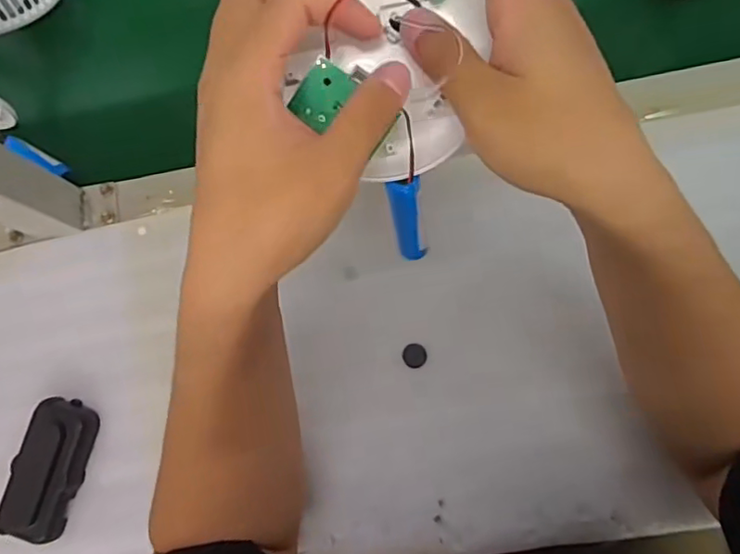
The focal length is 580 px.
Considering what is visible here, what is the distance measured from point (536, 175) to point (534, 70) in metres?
0.042

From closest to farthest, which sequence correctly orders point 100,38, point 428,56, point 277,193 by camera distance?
point 277,193 < point 428,56 < point 100,38

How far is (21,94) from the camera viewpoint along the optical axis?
0.604m

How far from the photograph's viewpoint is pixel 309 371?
1.443 ft

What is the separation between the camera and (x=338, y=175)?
236 millimetres

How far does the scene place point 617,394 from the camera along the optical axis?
39.5 centimetres

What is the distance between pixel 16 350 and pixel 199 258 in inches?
12.90

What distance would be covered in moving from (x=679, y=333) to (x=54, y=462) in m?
0.443

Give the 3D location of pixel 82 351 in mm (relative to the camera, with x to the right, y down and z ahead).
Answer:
(-237, 62, 471)

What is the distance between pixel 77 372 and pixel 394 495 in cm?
27.6

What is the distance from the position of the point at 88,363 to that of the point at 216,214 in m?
0.303

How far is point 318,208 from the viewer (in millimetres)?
238

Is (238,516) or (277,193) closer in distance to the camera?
(277,193)

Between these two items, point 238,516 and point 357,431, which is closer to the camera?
point 238,516

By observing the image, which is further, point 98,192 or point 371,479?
point 98,192

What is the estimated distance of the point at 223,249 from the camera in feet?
0.789

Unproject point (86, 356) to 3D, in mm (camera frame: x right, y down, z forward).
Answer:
(-233, 66, 470)

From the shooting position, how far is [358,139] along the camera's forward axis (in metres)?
0.233

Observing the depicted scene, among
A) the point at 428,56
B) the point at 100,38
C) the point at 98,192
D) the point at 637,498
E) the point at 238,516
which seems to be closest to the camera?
the point at 428,56

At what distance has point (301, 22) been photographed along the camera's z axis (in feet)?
0.775

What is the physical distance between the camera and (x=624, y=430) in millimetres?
400

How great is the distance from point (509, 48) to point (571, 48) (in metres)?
0.025

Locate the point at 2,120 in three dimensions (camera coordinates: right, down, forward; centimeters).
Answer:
(-32.7, -13.8, 51.2)
